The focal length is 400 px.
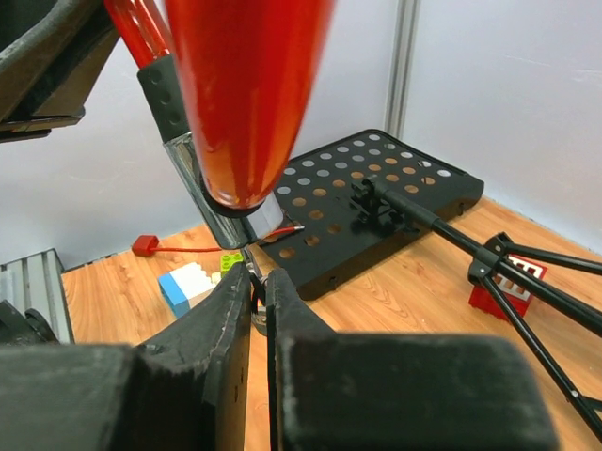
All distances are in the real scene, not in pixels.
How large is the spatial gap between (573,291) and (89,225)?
739 mm

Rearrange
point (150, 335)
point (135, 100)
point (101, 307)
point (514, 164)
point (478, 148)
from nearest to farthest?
point (150, 335) < point (101, 307) < point (135, 100) < point (514, 164) < point (478, 148)

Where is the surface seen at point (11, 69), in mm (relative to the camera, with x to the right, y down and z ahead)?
(-82, -44, 108)

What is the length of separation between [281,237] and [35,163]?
38.1 centimetres

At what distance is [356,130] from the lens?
2.872 feet

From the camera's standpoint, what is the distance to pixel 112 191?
0.653 meters

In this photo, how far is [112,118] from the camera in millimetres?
598

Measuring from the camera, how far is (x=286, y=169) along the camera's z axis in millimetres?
737

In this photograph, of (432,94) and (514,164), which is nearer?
(514,164)

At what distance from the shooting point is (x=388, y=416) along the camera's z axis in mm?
31

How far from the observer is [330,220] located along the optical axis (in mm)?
628

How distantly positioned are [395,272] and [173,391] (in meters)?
0.574

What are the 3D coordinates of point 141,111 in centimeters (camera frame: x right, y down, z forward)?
(-25.0, -17.9, 61.6)

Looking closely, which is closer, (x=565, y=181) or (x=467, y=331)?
(x=467, y=331)

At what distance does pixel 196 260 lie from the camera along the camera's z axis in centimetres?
62.4

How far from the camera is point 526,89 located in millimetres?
657

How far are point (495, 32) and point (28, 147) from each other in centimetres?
74.5

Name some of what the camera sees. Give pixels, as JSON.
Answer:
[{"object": "small metal key", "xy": [255, 274]}]
